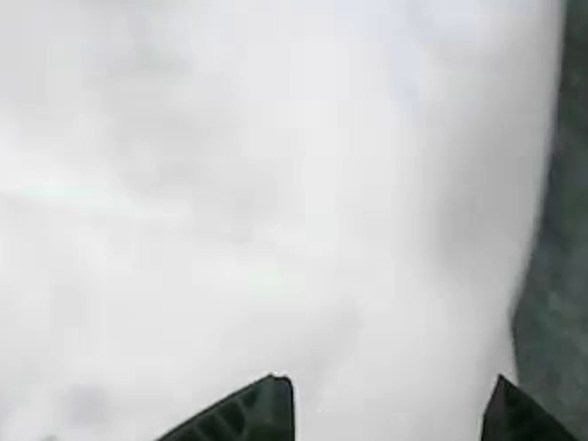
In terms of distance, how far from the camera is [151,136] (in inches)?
7.18

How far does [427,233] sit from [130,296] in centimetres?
7.3

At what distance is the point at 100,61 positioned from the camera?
17.7cm

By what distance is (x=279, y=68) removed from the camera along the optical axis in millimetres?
175

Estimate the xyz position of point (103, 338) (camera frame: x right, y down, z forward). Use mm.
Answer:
(-47, 29, 202)

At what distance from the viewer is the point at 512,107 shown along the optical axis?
0.174m

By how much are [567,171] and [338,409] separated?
0.083 meters

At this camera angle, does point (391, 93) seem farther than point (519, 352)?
No

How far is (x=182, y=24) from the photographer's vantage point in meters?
0.173

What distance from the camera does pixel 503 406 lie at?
114 millimetres

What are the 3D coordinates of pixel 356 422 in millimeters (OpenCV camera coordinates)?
(16, 53, 205)

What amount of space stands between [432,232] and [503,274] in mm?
21

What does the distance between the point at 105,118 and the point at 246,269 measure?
0.152 feet

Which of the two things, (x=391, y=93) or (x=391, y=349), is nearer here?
(x=391, y=93)

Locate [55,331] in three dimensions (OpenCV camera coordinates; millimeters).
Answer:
(-59, 28, 202)

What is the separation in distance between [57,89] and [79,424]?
87 millimetres

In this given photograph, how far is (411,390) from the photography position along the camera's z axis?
201 mm

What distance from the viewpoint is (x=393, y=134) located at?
0.584 ft

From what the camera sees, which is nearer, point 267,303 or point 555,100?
point 555,100

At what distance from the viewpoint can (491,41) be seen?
17.0 centimetres
